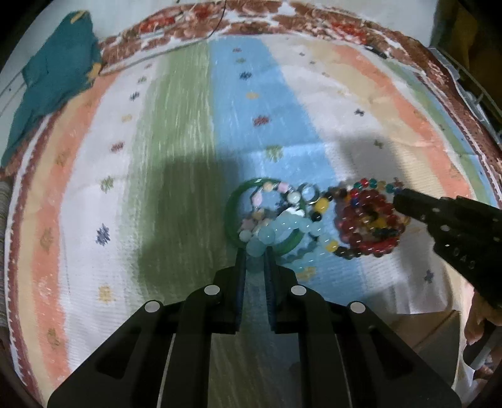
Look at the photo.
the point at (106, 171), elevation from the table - 0.0 inches
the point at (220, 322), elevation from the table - 3.2 inches
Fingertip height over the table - 0.9 inches
